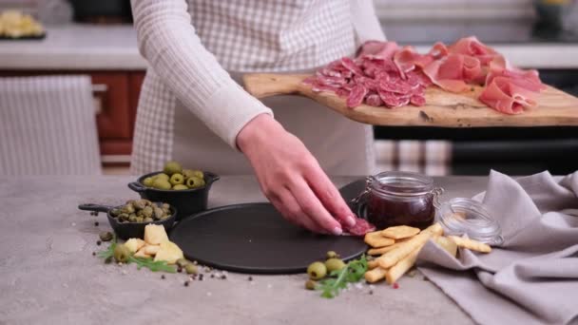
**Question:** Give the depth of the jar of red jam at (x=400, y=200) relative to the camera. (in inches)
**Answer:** 58.3 inches.

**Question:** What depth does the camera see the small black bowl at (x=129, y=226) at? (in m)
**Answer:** 1.460 meters.

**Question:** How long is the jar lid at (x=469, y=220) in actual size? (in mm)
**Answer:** 97 millimeters.

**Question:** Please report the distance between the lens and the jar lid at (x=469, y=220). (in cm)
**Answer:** 147.6 centimeters.

